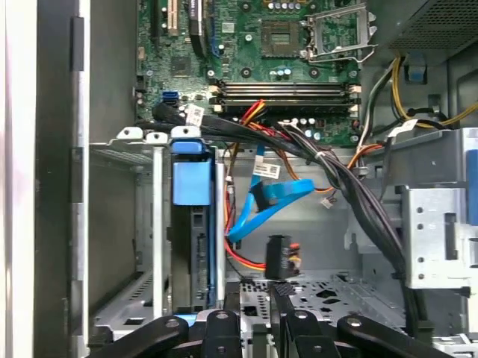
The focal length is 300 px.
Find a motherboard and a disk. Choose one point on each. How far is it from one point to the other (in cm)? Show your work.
Motherboard: pixel (262, 44), depth ≈ 32.3 cm
Disk: pixel (193, 224), depth ≈ 18.4 cm
Gap across the image ≈ 18.5 cm
Depth gap = 32.3 − 18.4 = 13.9 cm
Straight-line distance = √(gap across the image² + depth gap²) = √(18.5² + 13.9²) = 23.1 cm
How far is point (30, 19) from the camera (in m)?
0.163
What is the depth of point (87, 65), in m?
0.171
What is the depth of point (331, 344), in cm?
9.0
